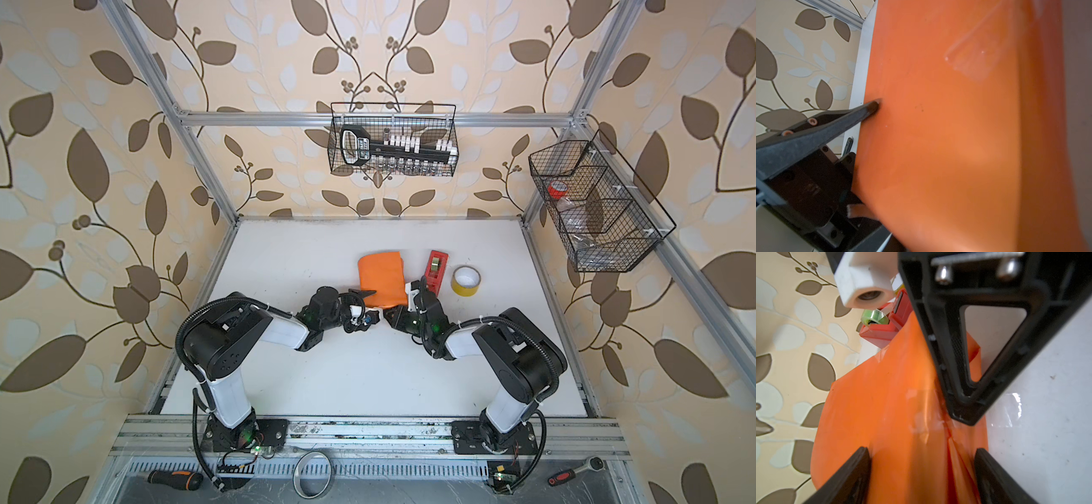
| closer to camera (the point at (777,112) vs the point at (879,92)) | the point at (879,92) |
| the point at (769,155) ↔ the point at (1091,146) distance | 184 mm |
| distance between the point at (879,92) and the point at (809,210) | 98 mm |
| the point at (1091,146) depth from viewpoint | 71 mm |
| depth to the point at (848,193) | 147 mm |
